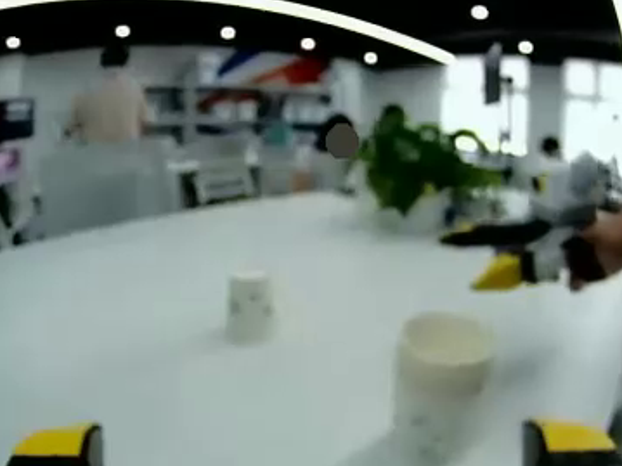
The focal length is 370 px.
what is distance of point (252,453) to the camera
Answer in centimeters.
That's 26.1 cm.
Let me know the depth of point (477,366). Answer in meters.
Estimated at 0.206 m.
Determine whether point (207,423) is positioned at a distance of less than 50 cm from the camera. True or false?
True
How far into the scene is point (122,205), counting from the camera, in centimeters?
It's roughly 105.8 cm from the lens.
